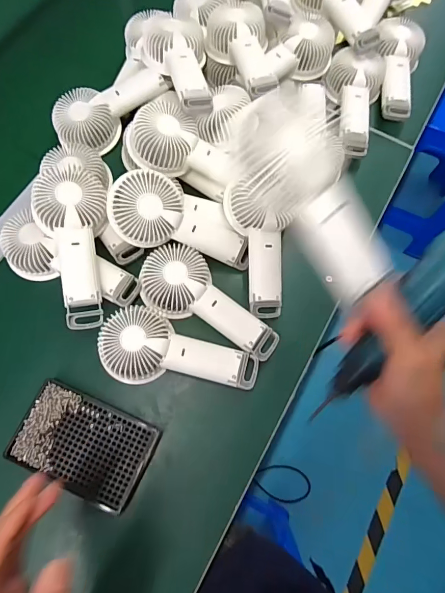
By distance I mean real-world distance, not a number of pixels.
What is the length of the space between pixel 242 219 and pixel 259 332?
0.14 meters

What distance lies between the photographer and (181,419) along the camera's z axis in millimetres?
420

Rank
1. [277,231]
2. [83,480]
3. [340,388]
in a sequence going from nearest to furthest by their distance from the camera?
[340,388] < [83,480] < [277,231]

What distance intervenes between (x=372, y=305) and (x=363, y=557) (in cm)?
104.1

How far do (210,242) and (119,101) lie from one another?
0.24 m

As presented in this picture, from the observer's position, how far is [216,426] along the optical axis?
0.43 metres

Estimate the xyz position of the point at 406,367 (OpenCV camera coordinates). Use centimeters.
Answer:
(14.7, 5.7, 29.9)

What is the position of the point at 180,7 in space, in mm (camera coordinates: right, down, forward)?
(-63, -430, 539)

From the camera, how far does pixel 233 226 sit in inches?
17.71

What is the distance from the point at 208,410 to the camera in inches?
16.93

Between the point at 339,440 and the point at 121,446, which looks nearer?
the point at 121,446

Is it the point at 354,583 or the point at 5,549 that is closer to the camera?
the point at 5,549

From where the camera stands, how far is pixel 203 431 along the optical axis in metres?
0.42

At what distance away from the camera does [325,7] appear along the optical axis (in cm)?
54.1

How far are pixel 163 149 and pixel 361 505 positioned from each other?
109.1 centimetres

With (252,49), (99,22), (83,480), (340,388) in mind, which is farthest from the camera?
(99,22)

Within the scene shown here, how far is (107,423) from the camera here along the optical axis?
1.288 ft

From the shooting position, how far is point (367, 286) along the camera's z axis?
0.29m

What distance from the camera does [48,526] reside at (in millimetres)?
363

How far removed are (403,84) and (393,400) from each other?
485 mm

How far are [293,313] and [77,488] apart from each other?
304 mm

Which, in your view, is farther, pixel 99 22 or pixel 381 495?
pixel 381 495

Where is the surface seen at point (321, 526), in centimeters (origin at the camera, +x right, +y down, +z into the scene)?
(27.6, 64.0, 103.2)
